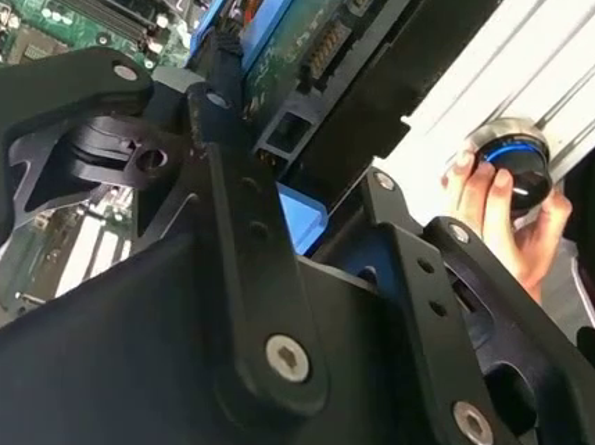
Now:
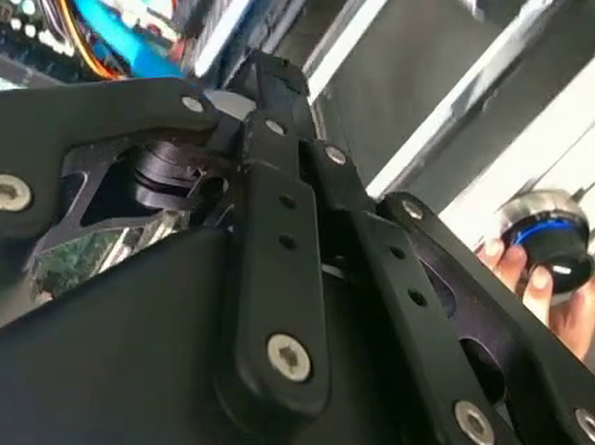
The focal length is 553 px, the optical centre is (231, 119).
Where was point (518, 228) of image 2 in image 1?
[485, 150]
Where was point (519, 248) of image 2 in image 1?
[487, 164]
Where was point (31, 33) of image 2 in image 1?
out of view
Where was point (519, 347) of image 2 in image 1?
on the gripper
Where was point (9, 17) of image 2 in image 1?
out of view
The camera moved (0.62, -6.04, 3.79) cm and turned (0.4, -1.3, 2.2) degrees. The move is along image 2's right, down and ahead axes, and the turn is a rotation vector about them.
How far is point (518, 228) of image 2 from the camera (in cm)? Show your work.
Match in image 1: (485, 150)
Lens distortion: small
Corrected for the turn = (485, 150) rotated by (-0.4, 1.3, -2.2) degrees = (502, 144)
Disparity in y = 144 − 228 = -84 px
Pixels from centre = 144 − 119 = 25 px
Depth = (focal length × move down − pixels from centre × move ahead) / disparity = (553 × (-6.04) − 25 × 3.79) / (-84) = (-3340.12 − 94.75) / (-84) = -3434.87 / (-84) = 40.9 cm
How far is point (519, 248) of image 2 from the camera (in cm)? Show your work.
Match in image 1: (487, 164)
Lens distortion: small
Corrected for the turn = (487, 164) rotated by (-0.4, 1.3, -2.2) degrees = (504, 158)
Disparity in y = 158 − 248 = -90 px
Pixels from centre = 158 − 119 = 39 px
Depth = (focal length × move down − pixels from centre × move ahead) / disparity = (553 × (-6.04) − 39 × 3.79) / (-90) = (-3340.12 − 147.81) / (-90) = -3487.93 / (-90) = 38.8 cm
